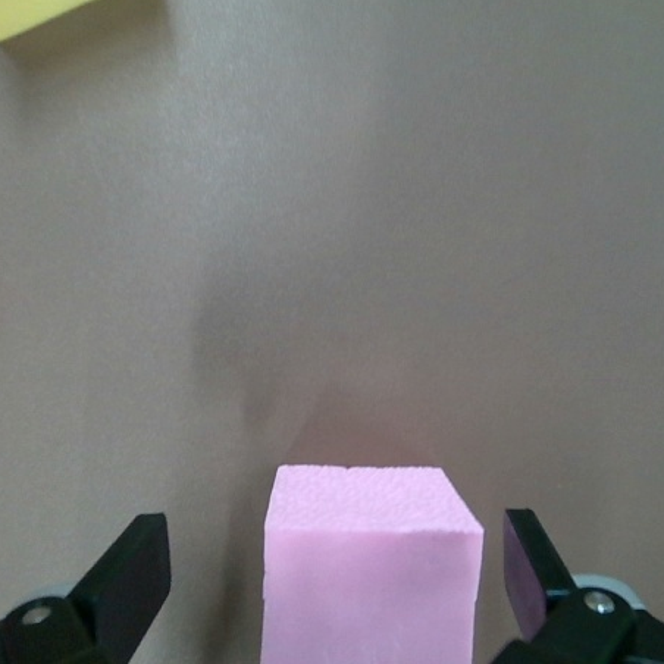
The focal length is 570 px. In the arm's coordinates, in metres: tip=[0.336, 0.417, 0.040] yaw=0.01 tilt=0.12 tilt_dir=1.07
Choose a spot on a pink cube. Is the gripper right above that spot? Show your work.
Pink cube: pixel (370, 561)
Spot straight below the gripper: (336, 520)
Error right in the image ≈ 0.009 m
Error up in the image ≈ -0.004 m
Image right, in the arm's axes = (cos(yaw), sin(yaw)) = (cos(0.01), sin(0.01)) = (1.000, 0.010)
Image up, in the arm's axes = (-sin(yaw), cos(yaw)) = (-0.010, 1.000)
Move = error right × image right + error up × image up = 0.009 × (1.000, 0.010) + (-0.004) × (-0.010, 1.000) = (0.009, -0.004) m
New position = tip + move = (0.336, 0.417) + (0.009, -0.004) = (0.345, 0.413) m
Distance to move = √(0.009² + (-0.004)²) = 0.010 m
Lined up (within 0.02 m)? 0.010 < 0.02, so yes
